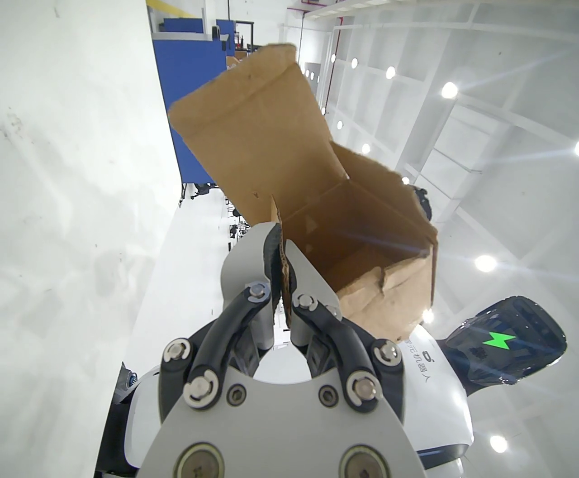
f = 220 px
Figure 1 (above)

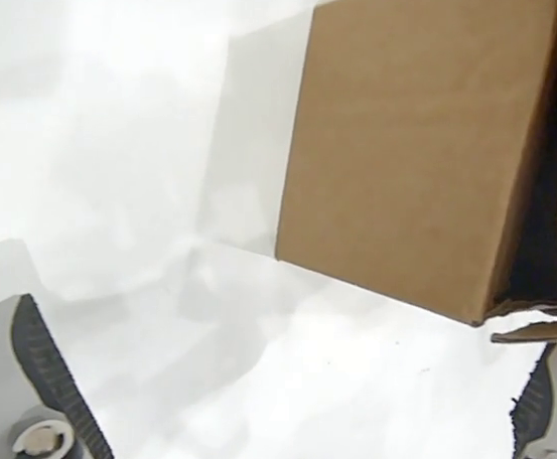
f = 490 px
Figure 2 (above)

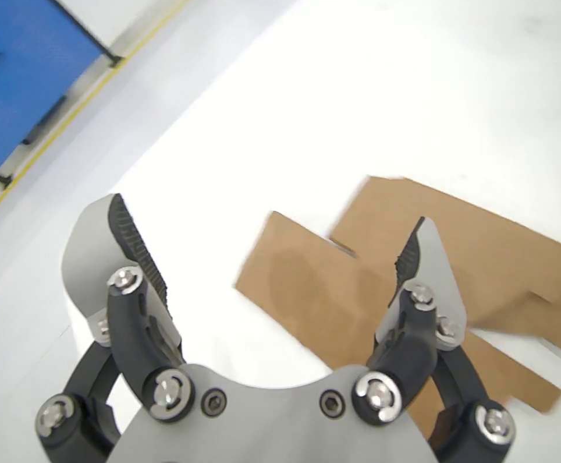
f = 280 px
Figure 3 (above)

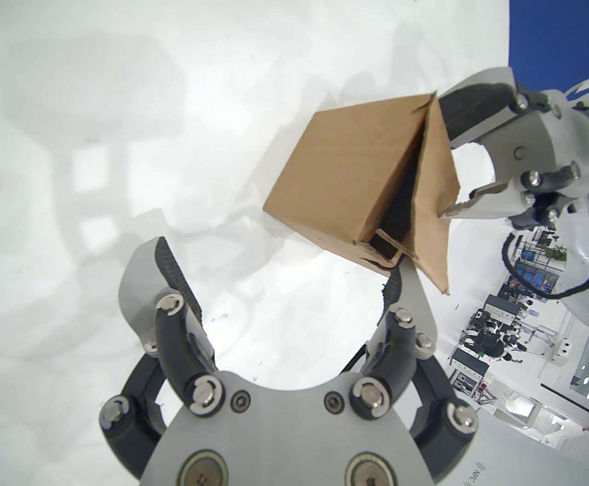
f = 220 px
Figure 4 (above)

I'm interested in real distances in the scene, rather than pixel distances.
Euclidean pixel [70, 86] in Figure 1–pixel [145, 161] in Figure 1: 7.2 in
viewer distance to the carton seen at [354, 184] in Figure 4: 4.2 in
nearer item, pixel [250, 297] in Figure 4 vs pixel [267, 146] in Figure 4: Pixel [267, 146] in Figure 4
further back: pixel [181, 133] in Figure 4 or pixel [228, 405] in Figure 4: Pixel [181, 133] in Figure 4
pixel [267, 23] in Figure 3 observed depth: 58.2 in
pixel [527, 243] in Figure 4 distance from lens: 175.1 in
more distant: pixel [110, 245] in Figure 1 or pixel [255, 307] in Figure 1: Pixel [110, 245] in Figure 1
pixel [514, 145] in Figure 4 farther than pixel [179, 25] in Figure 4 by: 1.2 in
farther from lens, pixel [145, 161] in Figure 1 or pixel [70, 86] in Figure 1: Pixel [145, 161] in Figure 1
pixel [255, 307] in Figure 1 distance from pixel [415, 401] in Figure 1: 15.8 in
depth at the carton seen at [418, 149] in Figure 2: 4.8 in
